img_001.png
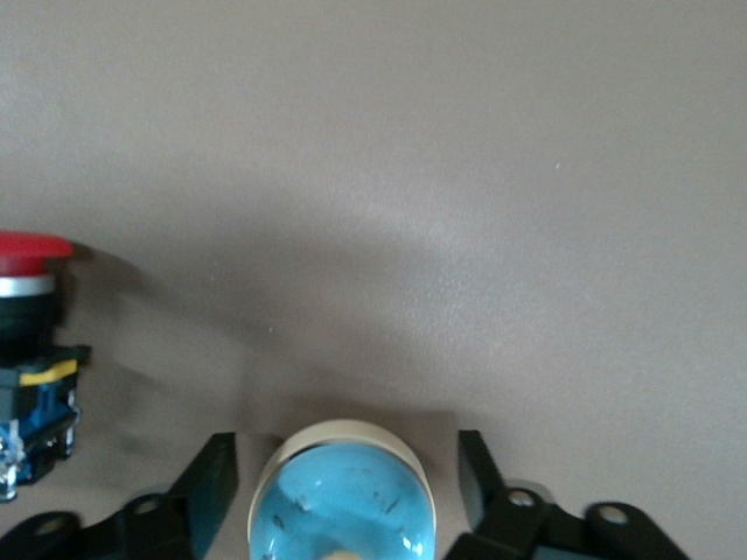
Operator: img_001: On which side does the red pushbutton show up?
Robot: left
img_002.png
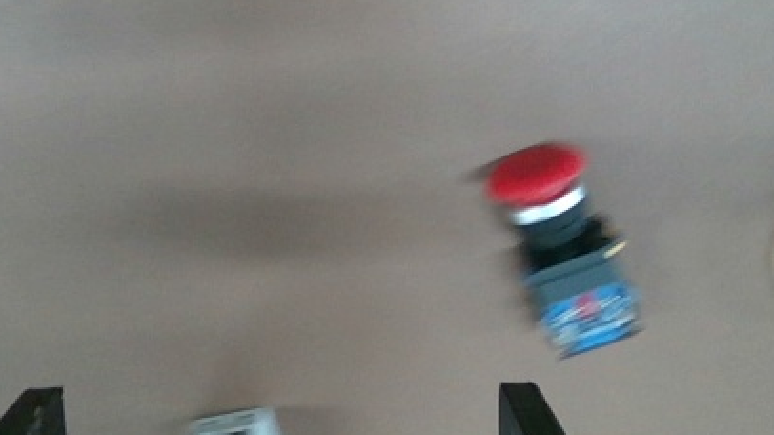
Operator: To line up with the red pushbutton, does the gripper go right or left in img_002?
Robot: right
